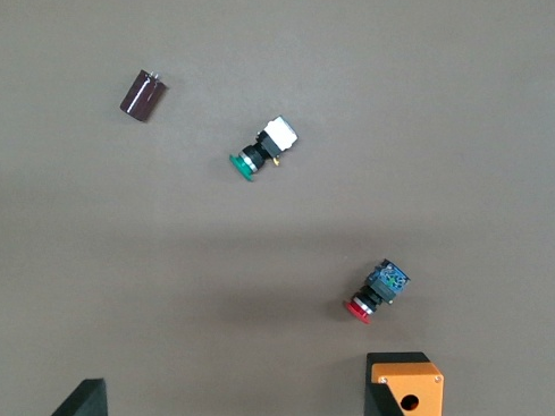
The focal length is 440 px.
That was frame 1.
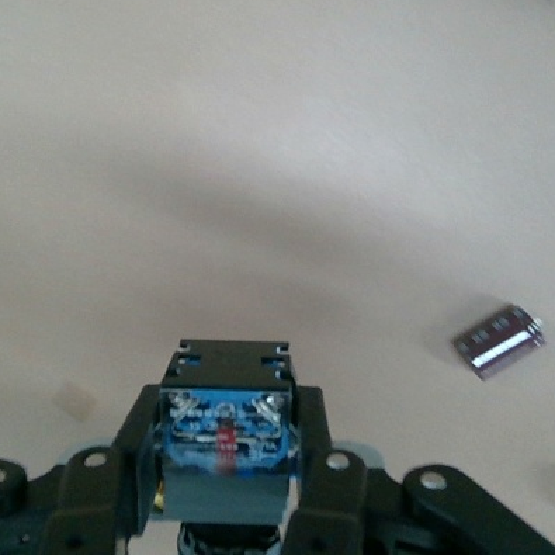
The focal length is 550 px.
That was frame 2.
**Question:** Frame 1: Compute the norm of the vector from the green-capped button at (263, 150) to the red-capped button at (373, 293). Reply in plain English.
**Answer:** Straight-line distance, the green-capped button at (263, 150) to the red-capped button at (373, 293): 22.0 cm.

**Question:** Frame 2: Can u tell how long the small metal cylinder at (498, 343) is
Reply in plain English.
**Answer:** Lengthwise, the small metal cylinder at (498, 343) comes in at around 5.5 cm.

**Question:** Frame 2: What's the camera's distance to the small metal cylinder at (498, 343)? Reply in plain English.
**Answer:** The photo places the small metal cylinder at (498, 343) at a depth of 36.5 cm.

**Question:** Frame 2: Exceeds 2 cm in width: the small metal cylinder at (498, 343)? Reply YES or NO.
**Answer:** YES

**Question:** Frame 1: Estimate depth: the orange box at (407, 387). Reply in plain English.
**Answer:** The distance from the camera to the orange box at (407, 387) comes out to 51.4 cm.

